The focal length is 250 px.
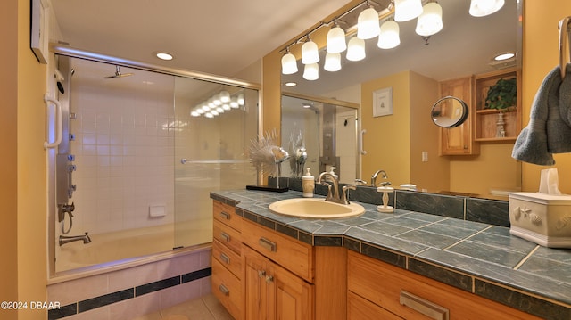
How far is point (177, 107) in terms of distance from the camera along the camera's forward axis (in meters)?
2.89

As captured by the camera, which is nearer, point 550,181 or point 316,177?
point 550,181

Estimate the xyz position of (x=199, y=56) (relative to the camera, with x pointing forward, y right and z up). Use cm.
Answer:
(243, -85, 102)

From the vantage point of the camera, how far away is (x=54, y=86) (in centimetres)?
170

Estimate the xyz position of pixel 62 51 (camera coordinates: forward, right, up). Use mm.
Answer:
(1561, -1412, 687)

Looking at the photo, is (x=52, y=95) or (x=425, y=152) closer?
(x=425, y=152)

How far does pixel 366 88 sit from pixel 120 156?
2610 millimetres

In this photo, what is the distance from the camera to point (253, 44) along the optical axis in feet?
7.04

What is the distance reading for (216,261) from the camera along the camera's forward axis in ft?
5.85

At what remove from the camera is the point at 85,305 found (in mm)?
1563

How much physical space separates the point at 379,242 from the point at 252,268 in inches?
28.2

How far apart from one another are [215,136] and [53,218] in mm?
1684

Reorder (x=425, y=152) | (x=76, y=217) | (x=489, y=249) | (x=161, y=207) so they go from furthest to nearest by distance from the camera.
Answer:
(x=161, y=207) > (x=76, y=217) > (x=425, y=152) > (x=489, y=249)

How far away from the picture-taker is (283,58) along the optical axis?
201cm

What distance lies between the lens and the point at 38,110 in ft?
4.16

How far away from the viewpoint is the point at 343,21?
1.62 m

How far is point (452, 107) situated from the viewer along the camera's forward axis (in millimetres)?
1154

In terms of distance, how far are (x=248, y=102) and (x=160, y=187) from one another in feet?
4.82

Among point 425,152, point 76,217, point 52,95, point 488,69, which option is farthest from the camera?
point 76,217

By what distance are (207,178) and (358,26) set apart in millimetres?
2228

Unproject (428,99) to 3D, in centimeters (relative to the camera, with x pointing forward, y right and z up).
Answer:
(123, 71, 30)

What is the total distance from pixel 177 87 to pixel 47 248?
1802 mm

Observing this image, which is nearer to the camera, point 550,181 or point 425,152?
point 550,181
